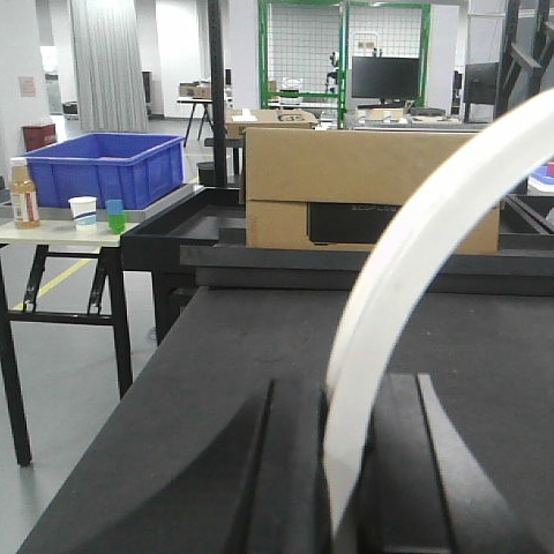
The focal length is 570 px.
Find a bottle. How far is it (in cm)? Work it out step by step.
Pixel: (23, 194)
Edges: (18, 158), (27, 227)
Size in pixels = sqrt((27 - 18)^2 + (227 - 158)^2) = 70 px
Real size: about 17.6 cm
Distance = focal length * real size / size in pixels = 570 * 17.6 / 70 = 143.3 cm
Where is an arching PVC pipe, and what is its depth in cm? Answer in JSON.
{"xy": [439, 221], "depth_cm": 8.4}
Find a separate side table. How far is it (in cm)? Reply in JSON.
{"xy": [46, 231], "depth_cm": 147.8}
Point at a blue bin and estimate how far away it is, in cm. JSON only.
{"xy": [105, 162], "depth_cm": 153.1}
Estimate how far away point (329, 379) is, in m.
0.090
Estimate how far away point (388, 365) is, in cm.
78.8
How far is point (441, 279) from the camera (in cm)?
102.4
